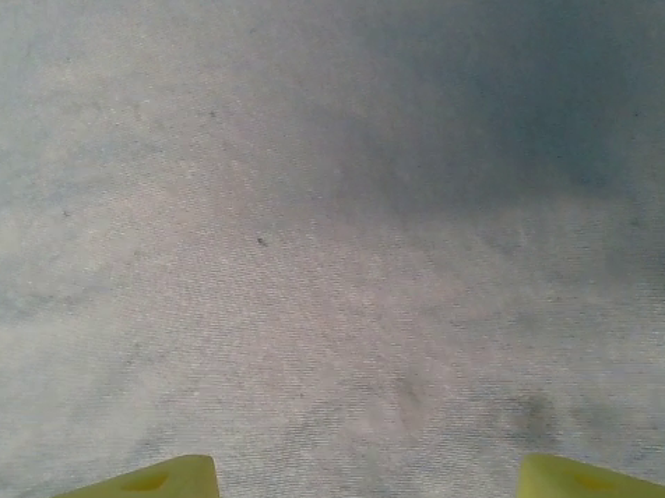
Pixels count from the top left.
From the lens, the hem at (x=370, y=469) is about 6.2 inches away.
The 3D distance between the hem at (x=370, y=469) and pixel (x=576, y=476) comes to 3.5 inches.
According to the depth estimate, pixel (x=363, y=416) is 6.1 inches from the camera.
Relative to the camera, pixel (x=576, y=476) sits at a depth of 3.0 inches.
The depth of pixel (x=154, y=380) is 7.1 inches.
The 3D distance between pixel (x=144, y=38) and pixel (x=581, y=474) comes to 6.0 inches.
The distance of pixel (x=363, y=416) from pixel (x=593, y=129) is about 3.8 inches.
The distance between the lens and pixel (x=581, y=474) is 3.1 inches.
